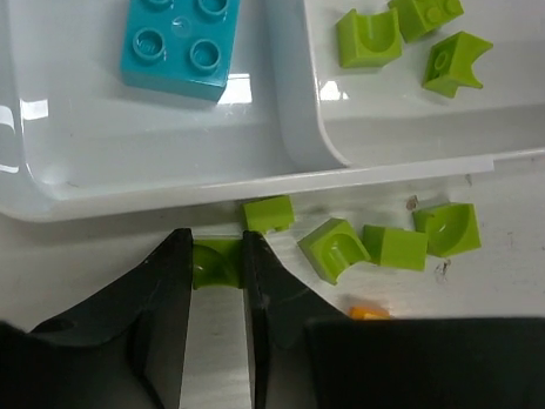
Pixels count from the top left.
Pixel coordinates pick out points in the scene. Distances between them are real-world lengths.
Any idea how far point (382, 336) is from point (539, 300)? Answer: roughly 179 millimetres
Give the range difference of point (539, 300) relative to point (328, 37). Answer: roughly 26 millimetres
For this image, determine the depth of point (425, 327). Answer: roughly 35 millimetres
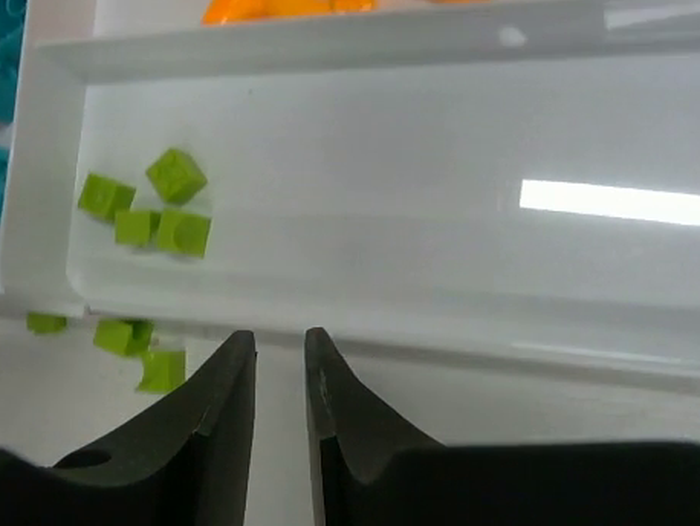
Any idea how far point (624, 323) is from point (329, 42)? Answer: roughly 134 millimetres
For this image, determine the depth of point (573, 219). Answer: roughly 198 millimetres
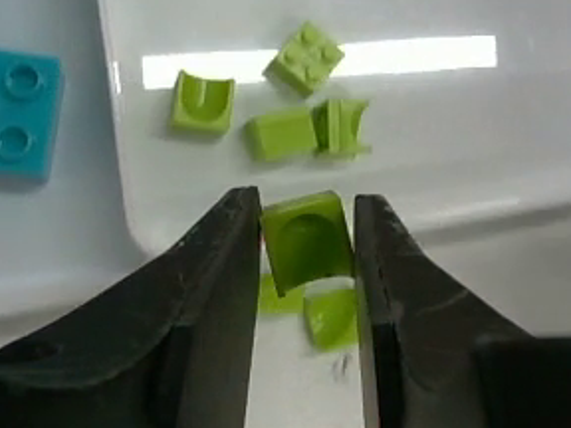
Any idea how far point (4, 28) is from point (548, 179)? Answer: roughly 174 millimetres
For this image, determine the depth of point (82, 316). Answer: roughly 92 millimetres
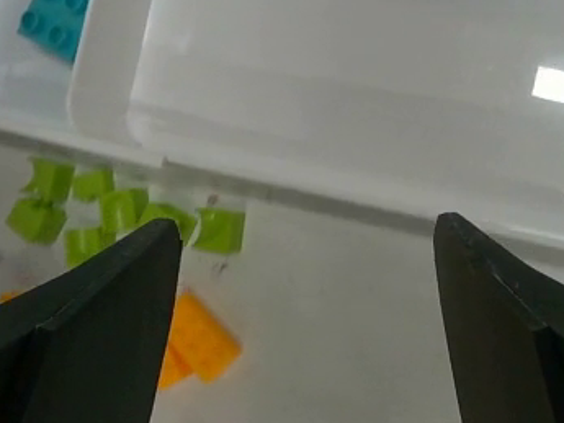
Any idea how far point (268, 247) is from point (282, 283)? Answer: roughly 15 millimetres
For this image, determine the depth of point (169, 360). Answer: roughly 260 millimetres
